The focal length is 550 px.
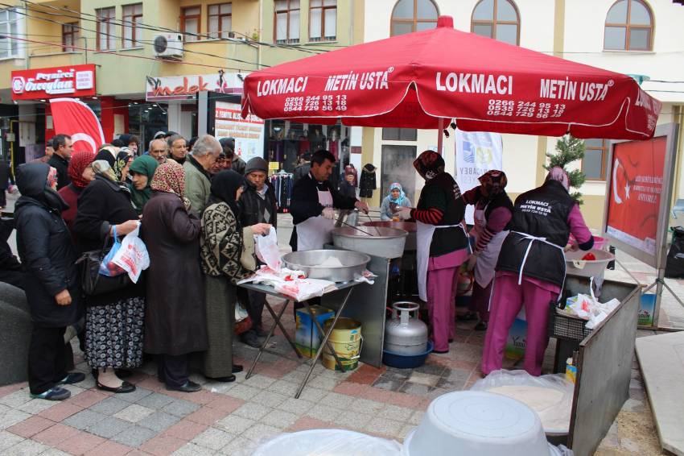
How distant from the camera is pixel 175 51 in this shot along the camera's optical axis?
57.1 feet

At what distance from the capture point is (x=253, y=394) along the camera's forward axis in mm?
3955

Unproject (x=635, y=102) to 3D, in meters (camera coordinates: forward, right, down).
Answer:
(3.88, 2.09, -0.89)

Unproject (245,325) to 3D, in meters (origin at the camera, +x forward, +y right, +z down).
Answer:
(4.98, -0.88, 0.89)

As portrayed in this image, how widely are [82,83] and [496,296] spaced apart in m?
19.0

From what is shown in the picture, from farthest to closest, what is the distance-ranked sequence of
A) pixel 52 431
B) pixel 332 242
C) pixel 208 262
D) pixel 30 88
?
1. pixel 30 88
2. pixel 332 242
3. pixel 208 262
4. pixel 52 431

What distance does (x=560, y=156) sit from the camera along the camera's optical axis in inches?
531

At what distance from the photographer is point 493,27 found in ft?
54.5

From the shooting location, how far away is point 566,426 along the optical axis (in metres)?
3.14

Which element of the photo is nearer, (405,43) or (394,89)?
(394,89)

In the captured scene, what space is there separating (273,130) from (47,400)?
15683 mm

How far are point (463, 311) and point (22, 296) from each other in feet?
14.4

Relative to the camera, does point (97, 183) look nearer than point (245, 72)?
Yes

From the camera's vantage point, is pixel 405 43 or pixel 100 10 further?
pixel 100 10

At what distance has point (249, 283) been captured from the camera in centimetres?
400

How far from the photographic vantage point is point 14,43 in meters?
21.0

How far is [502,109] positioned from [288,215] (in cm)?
1350

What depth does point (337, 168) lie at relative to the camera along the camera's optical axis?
18641 mm

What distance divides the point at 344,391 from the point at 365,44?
9.55 feet

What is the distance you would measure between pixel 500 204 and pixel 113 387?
363 centimetres

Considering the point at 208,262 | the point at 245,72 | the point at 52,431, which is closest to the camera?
the point at 52,431

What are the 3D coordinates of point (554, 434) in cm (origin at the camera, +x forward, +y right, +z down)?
(296, 115, 112)

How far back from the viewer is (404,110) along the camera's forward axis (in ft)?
20.6
